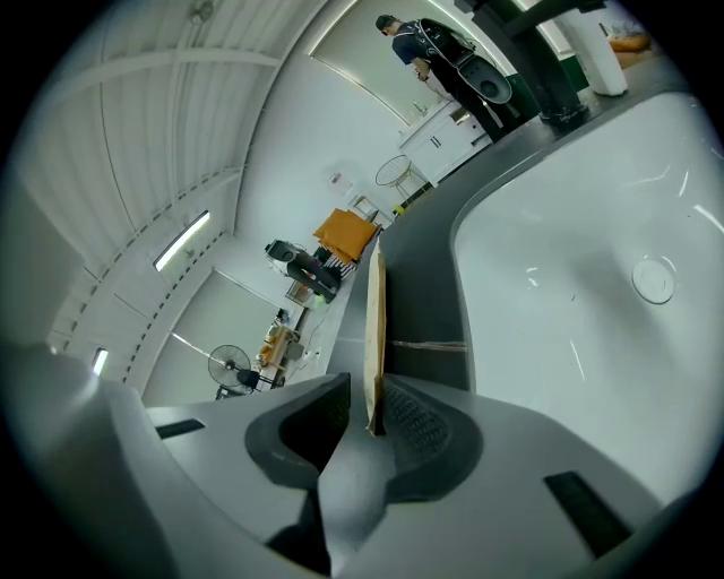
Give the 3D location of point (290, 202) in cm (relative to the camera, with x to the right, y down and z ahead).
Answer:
(-142.8, -164.6, 289.5)

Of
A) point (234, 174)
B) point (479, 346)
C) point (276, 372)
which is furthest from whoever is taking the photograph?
point (276, 372)

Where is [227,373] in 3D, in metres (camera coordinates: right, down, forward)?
(-2.524, 1.552, 2.453)

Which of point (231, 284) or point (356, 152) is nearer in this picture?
point (356, 152)

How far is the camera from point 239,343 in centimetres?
318.7

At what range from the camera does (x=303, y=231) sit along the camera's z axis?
3352 mm

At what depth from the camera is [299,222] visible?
10.481 feet

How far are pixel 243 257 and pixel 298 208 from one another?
205.3 cm

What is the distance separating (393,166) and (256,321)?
4148 mm

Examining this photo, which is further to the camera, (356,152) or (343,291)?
(343,291)

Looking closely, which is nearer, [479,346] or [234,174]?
[479,346]

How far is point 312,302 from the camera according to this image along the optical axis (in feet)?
12.172

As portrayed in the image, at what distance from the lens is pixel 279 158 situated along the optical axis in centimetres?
226.1

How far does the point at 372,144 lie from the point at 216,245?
4.110 metres

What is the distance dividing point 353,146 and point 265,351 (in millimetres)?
3985

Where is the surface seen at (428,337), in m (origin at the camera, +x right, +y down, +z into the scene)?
(0.051, 0.039, 0.133)

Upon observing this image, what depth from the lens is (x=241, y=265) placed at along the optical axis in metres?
3.653

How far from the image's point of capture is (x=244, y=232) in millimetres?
3644

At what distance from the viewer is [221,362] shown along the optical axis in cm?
243.7

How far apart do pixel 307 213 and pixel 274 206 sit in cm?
74.9

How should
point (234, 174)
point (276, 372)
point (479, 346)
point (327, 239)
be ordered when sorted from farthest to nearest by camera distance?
point (276, 372), point (234, 174), point (327, 239), point (479, 346)

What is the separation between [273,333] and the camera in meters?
3.468

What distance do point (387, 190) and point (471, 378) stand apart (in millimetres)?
2818
